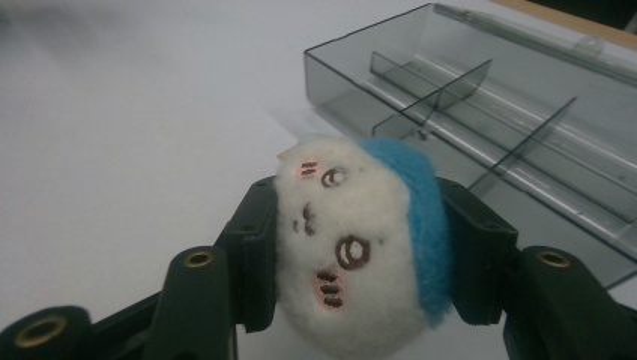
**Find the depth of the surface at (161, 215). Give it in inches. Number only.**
6.6

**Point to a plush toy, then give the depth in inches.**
(361, 248), 2.9 inches

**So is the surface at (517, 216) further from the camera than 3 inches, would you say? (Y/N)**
Y.

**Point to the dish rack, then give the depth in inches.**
Can't see any dish rack.

